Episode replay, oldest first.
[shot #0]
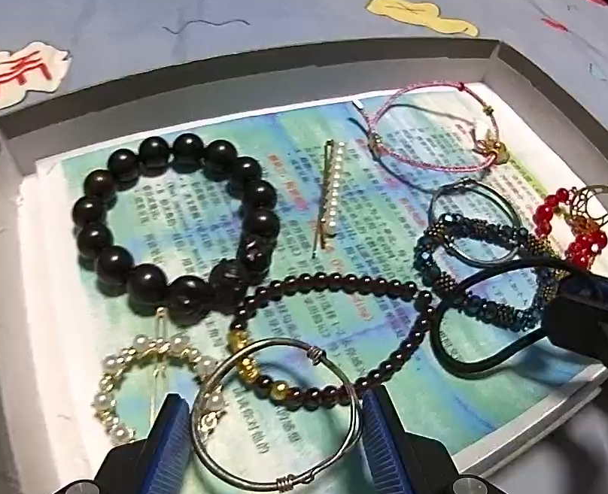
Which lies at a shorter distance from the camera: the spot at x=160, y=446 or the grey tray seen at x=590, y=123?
The spot at x=160, y=446 is the nearer one.

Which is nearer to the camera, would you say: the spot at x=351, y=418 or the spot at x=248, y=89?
Should be the spot at x=351, y=418.

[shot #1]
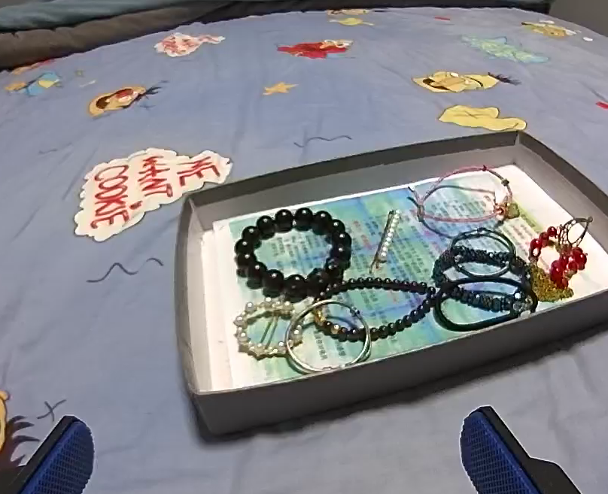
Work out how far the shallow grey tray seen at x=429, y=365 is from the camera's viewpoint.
About 8.4 in from the camera.

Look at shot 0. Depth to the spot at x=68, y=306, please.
Maybe 5.8 in.

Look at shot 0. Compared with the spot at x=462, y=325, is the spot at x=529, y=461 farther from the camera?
No.

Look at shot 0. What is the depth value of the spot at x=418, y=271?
7.0 in or so.

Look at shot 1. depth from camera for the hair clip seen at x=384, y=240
Approximately 12.5 in.

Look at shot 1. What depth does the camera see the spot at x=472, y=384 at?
Approximately 8.6 in.

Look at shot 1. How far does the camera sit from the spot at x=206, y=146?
Its depth is about 18.6 in.

